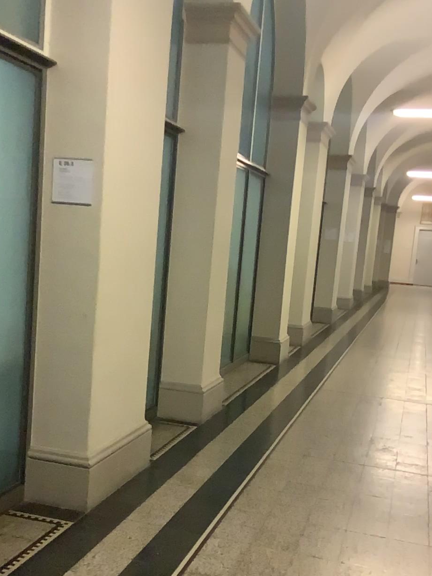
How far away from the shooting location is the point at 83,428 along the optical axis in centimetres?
377

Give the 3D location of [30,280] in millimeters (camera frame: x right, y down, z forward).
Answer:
(-935, -35, 3748)

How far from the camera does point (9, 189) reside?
3513 mm

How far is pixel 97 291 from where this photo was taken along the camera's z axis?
12.3 ft

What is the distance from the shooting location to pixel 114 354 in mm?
3944

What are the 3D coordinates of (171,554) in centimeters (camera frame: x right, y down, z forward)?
(-20, 119, 326)

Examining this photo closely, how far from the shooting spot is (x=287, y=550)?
3.39 meters

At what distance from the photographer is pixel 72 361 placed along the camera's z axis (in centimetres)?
377

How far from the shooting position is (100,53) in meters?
3.55

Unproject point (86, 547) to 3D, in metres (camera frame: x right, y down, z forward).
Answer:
(-0.58, 1.16, 3.25)

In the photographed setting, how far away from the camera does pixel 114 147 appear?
3680 mm

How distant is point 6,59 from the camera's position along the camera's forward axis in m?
3.36
